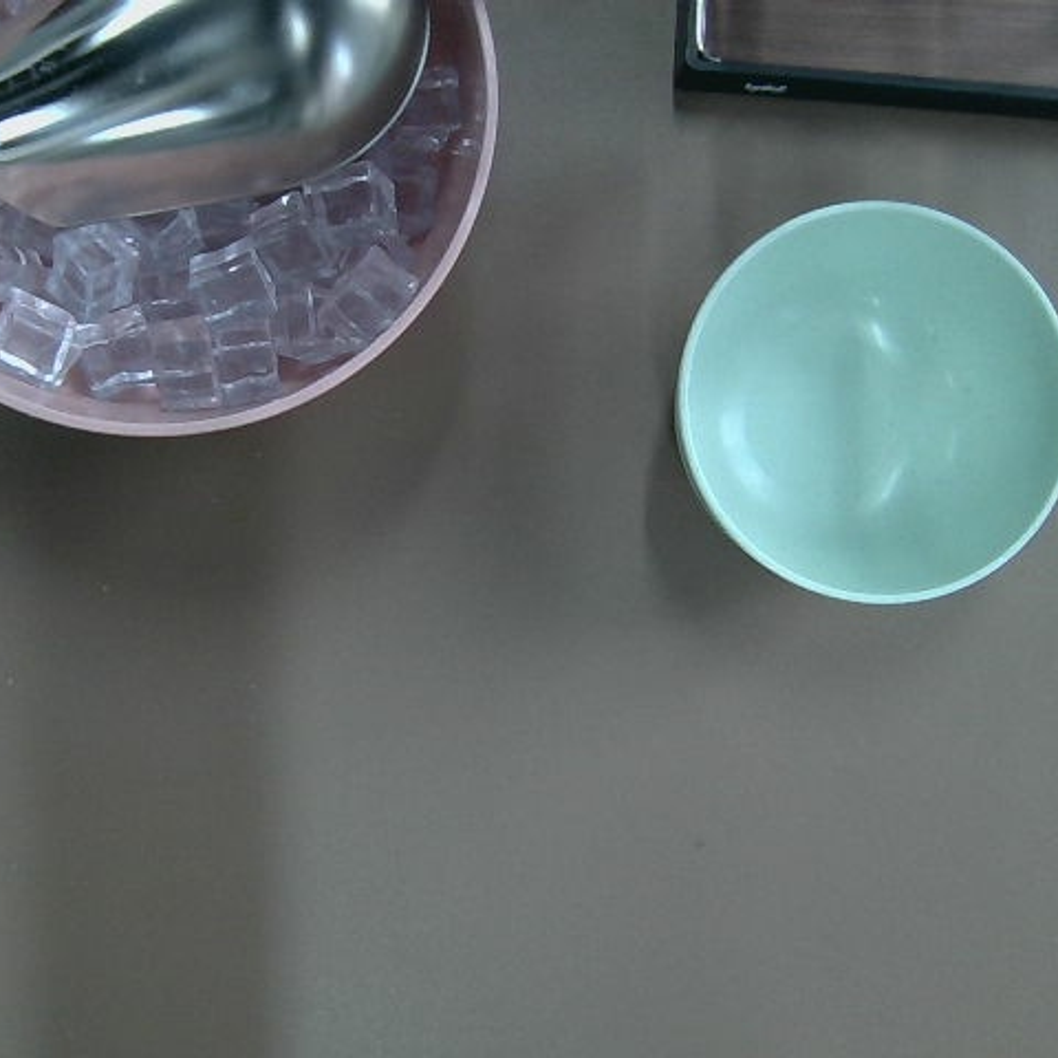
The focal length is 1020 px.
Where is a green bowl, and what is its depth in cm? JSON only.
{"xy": [880, 391], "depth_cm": 38.5}
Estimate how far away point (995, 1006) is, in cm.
38.7
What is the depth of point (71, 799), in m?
0.377
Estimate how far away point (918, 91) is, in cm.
38.9
